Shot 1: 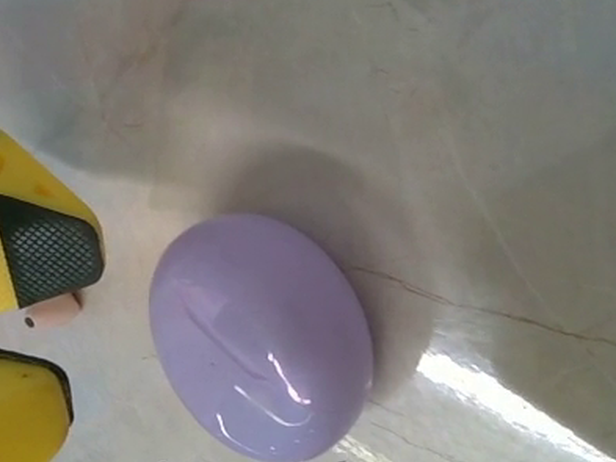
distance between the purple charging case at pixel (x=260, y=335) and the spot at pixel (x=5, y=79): 12 cm
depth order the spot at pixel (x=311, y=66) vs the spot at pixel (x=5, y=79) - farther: the spot at pixel (x=5, y=79)
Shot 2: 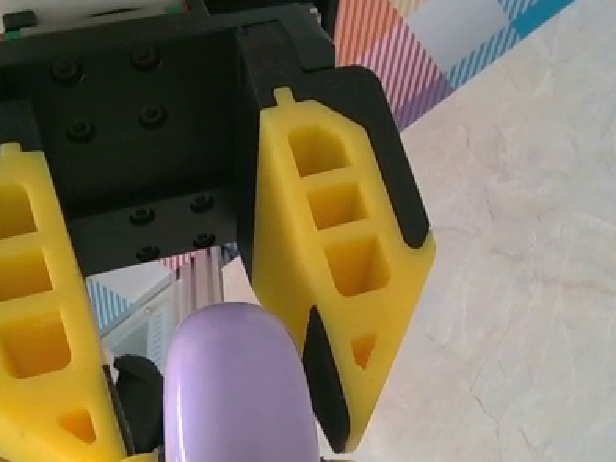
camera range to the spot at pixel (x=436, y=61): 73 cm
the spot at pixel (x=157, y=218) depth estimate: 15 cm
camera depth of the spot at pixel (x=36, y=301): 10 cm
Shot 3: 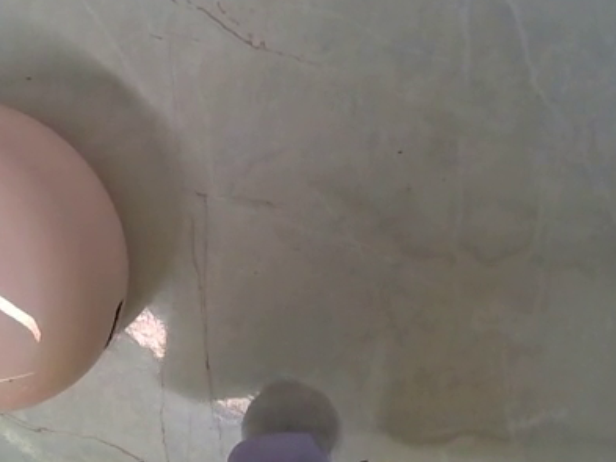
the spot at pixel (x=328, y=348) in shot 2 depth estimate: 11 cm
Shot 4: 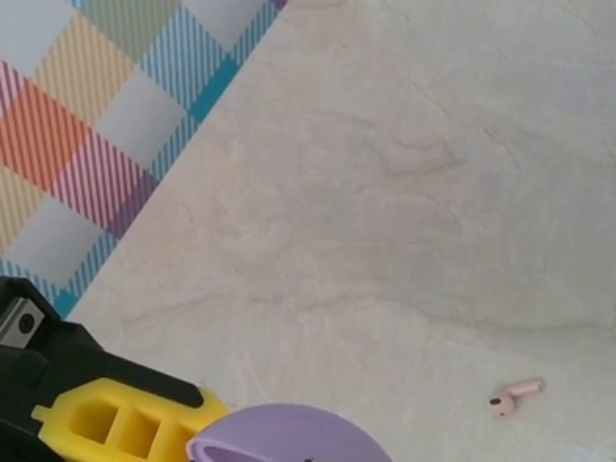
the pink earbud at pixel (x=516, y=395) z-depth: 37 cm
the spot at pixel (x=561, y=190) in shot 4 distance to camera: 42 cm
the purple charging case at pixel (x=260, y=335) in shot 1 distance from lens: 10 cm
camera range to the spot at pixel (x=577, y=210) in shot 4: 41 cm
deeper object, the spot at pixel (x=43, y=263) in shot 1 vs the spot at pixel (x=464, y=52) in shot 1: the spot at pixel (x=43, y=263) in shot 1
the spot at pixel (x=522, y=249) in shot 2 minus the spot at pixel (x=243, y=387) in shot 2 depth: 43 cm
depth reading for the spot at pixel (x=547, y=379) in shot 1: 10 cm
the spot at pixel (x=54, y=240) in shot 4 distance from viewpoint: 68 cm
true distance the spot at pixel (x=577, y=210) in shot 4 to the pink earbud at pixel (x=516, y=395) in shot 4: 12 cm
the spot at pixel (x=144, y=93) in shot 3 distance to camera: 9 cm
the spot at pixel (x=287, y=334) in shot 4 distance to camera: 48 cm
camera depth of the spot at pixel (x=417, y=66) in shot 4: 55 cm
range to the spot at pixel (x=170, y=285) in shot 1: 11 cm
